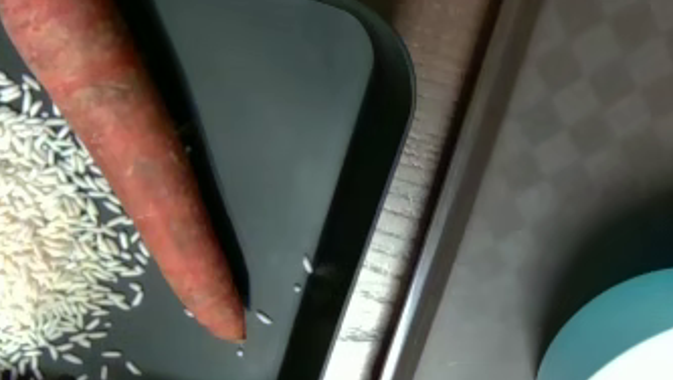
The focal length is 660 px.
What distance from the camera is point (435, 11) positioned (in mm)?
190

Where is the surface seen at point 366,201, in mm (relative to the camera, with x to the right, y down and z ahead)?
(10, 3, 203)

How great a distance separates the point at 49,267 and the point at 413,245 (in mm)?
122

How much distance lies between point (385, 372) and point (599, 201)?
0.321ft

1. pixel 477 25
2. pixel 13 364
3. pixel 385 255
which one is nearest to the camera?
pixel 477 25

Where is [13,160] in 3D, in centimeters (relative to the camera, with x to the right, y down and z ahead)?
(-10.0, -0.9, 21.3)

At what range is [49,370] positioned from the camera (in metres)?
0.248

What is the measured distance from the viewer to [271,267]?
0.226 metres

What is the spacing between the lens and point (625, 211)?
0.211 m

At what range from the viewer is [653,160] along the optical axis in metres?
0.203

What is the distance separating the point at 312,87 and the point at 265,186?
0.036 meters

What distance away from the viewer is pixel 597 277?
0.726ft

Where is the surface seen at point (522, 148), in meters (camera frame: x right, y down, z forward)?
(0.059, -0.013, 0.204)

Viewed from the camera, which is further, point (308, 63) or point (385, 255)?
point (385, 255)

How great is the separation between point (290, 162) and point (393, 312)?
6.6cm

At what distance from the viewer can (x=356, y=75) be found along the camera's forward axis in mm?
198

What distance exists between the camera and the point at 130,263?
0.227 metres

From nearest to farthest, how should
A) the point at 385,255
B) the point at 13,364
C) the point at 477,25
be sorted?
the point at 477,25, the point at 385,255, the point at 13,364

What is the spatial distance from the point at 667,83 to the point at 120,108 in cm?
16.1

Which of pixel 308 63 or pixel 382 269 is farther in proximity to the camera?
pixel 382 269

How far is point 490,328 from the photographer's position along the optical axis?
0.231 m

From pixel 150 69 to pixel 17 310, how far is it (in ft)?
0.331
